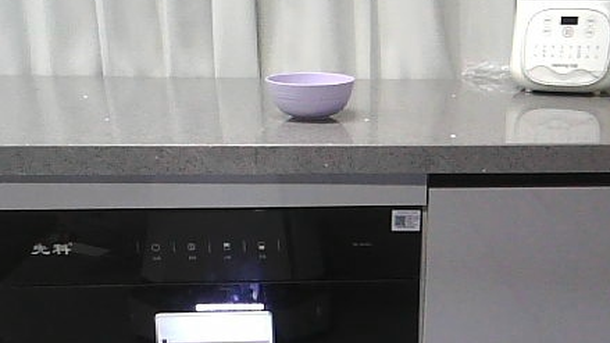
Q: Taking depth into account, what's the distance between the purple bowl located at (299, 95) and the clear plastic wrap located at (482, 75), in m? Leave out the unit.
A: 0.639
